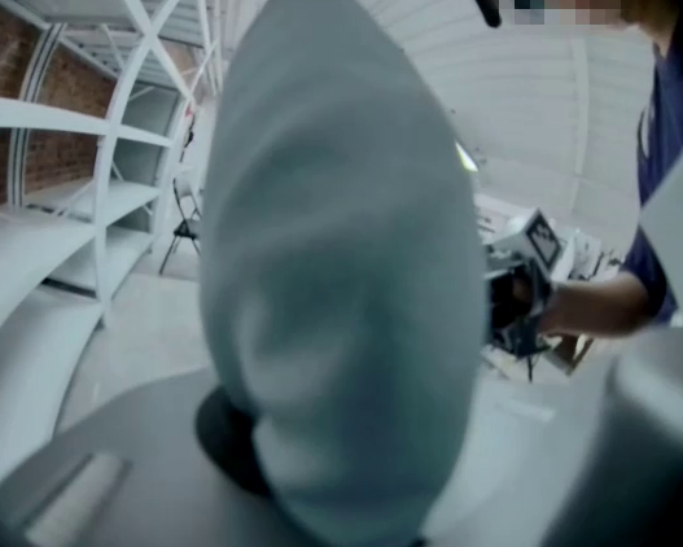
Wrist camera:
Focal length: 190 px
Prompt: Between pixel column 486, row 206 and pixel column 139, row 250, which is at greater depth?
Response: pixel column 486, row 206

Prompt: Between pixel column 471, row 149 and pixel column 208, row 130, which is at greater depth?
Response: pixel column 208, row 130

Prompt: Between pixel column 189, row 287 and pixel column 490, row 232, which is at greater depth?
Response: pixel column 490, row 232

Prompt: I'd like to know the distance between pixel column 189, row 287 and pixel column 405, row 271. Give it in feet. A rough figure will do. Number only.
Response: 5

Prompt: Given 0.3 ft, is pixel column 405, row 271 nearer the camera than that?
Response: yep

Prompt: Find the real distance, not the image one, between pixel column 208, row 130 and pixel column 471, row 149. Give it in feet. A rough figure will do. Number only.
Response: 18

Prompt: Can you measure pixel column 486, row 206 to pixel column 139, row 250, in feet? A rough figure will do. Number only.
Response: 18

